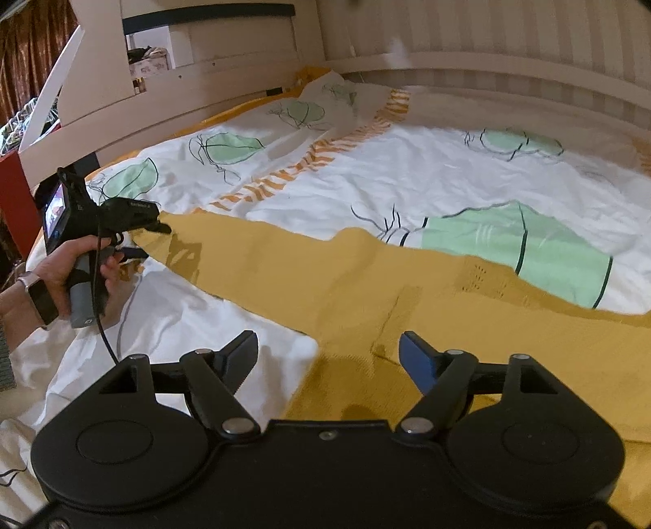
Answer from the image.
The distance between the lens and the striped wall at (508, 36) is 647 millimeters.
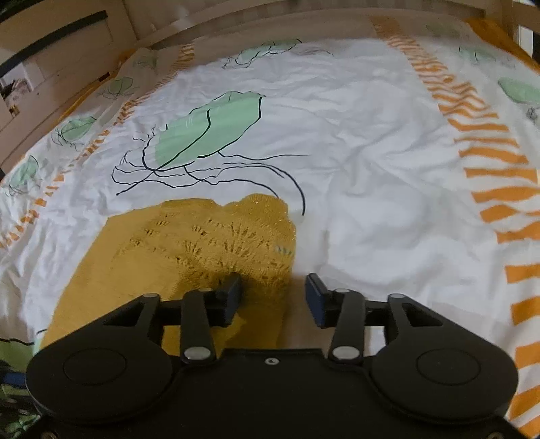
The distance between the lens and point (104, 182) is 345 millimeters.
